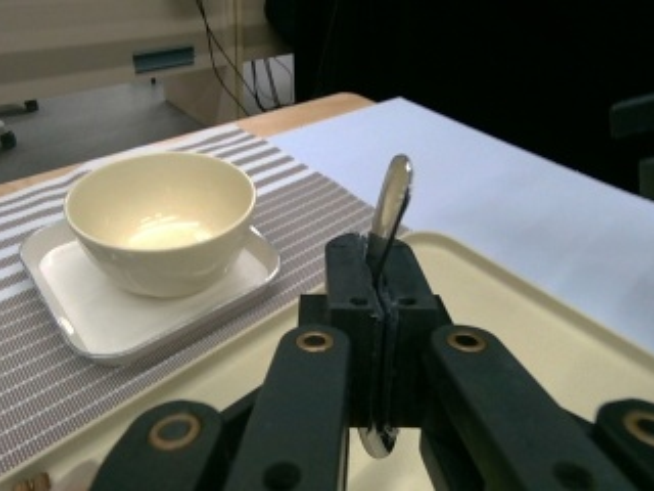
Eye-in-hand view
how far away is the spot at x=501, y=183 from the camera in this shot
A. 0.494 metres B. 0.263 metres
A. 0.494 metres

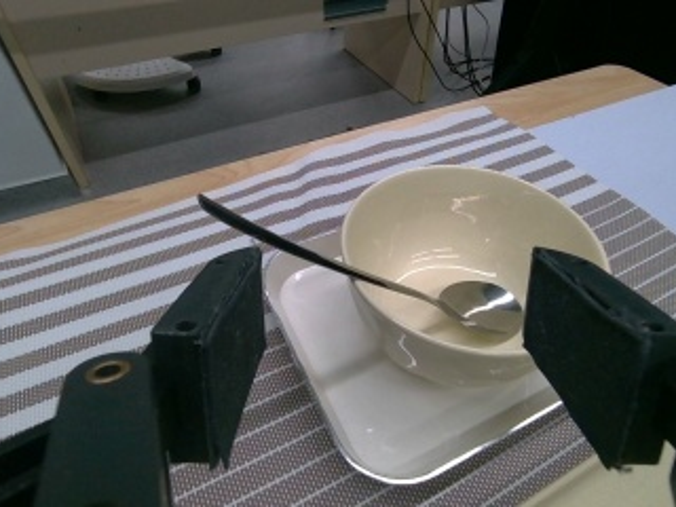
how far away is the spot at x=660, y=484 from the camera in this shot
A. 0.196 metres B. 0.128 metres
A. 0.196 metres

